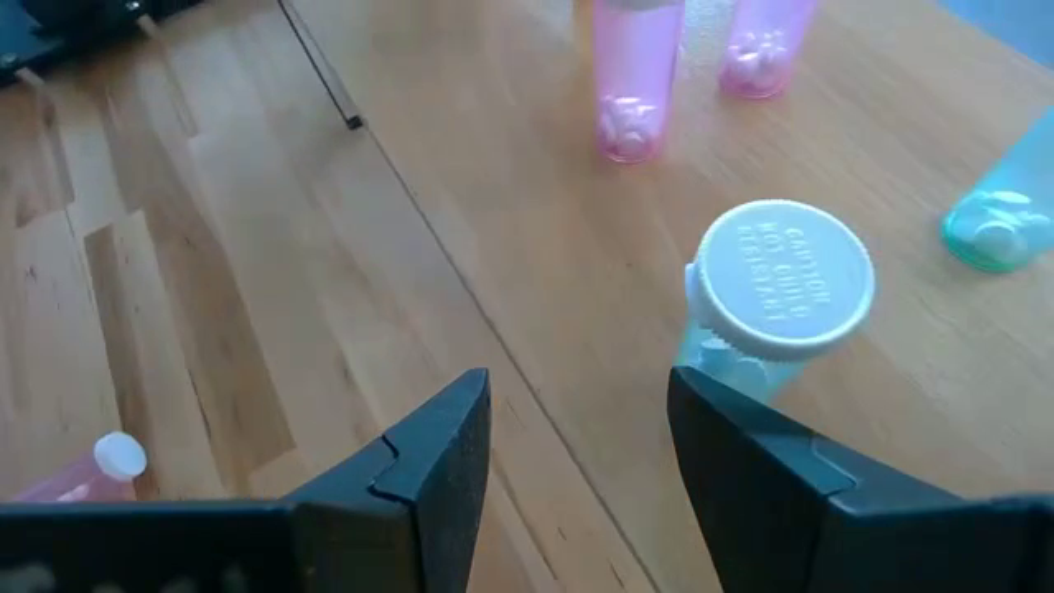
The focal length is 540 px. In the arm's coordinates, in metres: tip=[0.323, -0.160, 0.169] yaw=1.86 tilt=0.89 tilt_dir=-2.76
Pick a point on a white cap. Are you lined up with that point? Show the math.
White cap: at (119, 450)
Where the gripper would land if lowered straight down: (593, 431)
Error right in the picture ≈ -0.259 m
Error up in the picture ≈ 0.032 m, after correcting for the viewing angle (in raw pixels, the point is below the landing spot)
Picture right, in the arm's axes = (cos(yaw), sin(yaw)) = (cos(1.86), sin(1.86)) = (-0.285, 0.958)
Picture up, in the arm's axes = (-sin(yaw), cos(yaw)) = (-0.958, -0.285)
Move = error right × picture right + error up × picture up = -0.259 × (-0.285, 0.958) + 0.032 × (-0.958, -0.285) = (0.043, -0.257) m
Target = tip + move = (0.323, -0.160) + (0.043, -0.257) = (0.366, -0.417) m
Length of the move = √(0.043² + (-0.257)²) = 0.261 m
Lined up (within 0.02 m)? 0.261 ≥ 0.02, so no
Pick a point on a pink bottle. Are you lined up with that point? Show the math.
Pink bottle: at (634, 23)
Where the gripper would land if lowered straight down: (593, 431)
Error right in the picture ≈ 0.016 m
Error up in the picture ≈ 0.081 m
Picture right, in the arm's axes = (cos(yaw), sin(yaw)) = (cos(1.86), sin(1.86)) = (-0.285, 0.958)
Picture up, in the arm's axes = (-sin(yaw), cos(yaw)) = (-0.958, -0.285)
Move = error right × picture right + error up × picture up = 0.016 × (-0.285, 0.958) + 0.081 × (-0.958, -0.285) = (-0.082, -0.008) m
Target = tip + move = (0.323, -0.160) + (-0.082, -0.008) = (0.241, -0.168) m
Length of the move = √((-0.082)² + (-0.008)²) = 0.082 m
Lined up (within 0.02 m)? 0.082 ≥ 0.02, so no
